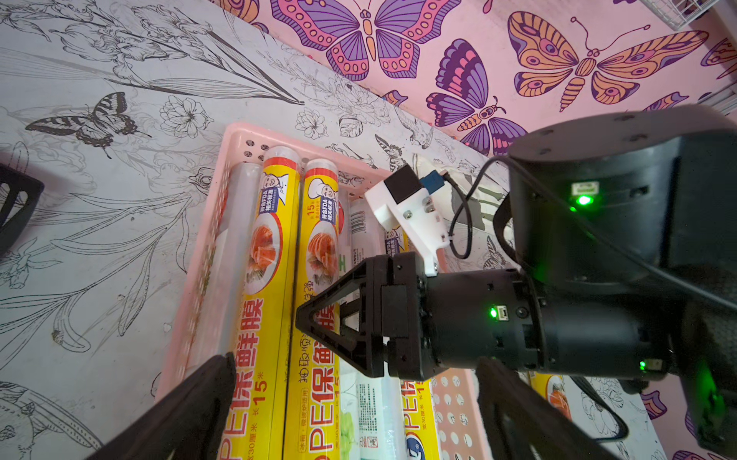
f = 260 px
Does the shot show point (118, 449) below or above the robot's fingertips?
Below.
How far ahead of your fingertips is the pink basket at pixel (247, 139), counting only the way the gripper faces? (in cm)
Approx. 20.7 centimeters.
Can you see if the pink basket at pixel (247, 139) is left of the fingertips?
Yes
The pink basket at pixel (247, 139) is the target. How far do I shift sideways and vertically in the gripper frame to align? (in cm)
Left 11.0 centimeters; up 4.3 centimeters.
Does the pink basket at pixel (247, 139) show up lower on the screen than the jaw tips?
No.
